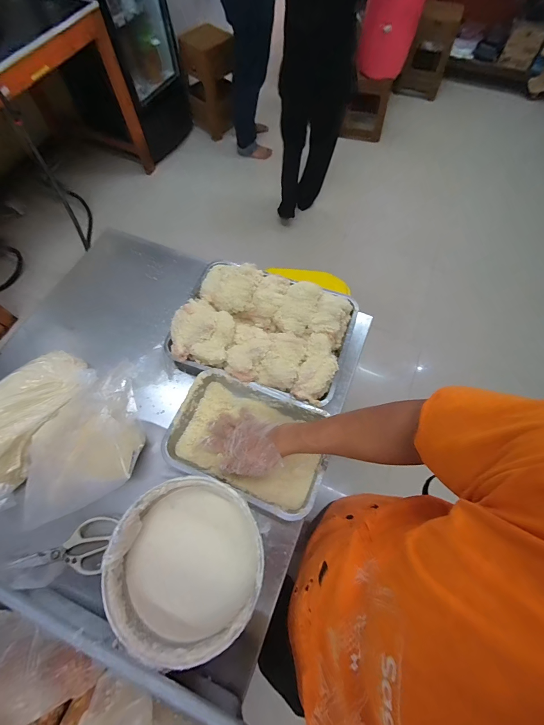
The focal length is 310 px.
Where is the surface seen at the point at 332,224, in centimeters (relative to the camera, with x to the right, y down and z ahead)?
(41.9, -96.1, 216.3)

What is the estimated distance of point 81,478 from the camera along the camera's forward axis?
51.4 centimetres

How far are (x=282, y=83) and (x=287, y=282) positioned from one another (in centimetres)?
157.3

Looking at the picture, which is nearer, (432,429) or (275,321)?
(432,429)

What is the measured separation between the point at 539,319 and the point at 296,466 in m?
1.839

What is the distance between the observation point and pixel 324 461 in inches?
23.17

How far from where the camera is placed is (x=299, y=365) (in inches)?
25.65

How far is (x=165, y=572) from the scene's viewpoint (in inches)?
20.00

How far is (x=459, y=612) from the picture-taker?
184 mm

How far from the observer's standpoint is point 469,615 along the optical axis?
0.179m

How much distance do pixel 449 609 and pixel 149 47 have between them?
2.885 meters

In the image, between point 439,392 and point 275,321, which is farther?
point 275,321

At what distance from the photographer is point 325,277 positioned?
45.37 inches

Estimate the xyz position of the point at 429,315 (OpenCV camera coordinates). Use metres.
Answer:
(0.985, -0.292, 1.952)

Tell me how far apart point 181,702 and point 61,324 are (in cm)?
75.4

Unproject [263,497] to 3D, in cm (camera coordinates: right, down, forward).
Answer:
(-1.5, 24.9, 57.7)

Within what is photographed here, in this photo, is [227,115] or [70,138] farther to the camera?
[227,115]

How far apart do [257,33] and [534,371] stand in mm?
2468

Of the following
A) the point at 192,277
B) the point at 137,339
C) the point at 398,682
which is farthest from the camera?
the point at 192,277

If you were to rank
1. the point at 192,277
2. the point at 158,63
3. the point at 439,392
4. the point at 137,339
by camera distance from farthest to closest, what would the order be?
the point at 158,63 > the point at 192,277 > the point at 137,339 > the point at 439,392

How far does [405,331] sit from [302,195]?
1124 mm

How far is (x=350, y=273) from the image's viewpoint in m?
2.249

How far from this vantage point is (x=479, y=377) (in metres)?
1.840
